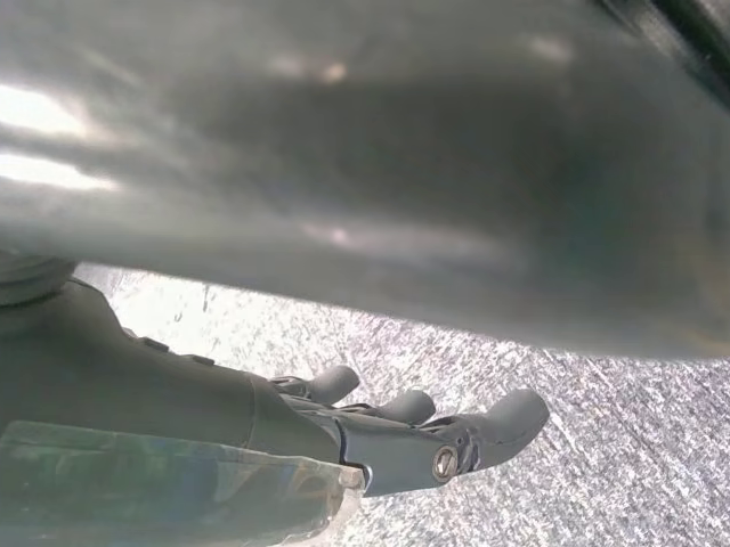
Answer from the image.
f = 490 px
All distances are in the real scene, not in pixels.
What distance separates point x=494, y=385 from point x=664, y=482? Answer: about 230 millimetres
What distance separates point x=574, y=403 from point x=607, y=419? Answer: about 43 millimetres
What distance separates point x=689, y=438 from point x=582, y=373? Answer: about 133 millimetres
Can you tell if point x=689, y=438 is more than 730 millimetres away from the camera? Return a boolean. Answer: false
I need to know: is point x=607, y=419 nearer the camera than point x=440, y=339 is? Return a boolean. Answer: true
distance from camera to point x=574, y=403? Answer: about 578 millimetres
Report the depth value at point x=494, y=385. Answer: about 658 millimetres
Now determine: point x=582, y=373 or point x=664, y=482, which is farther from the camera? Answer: point x=582, y=373
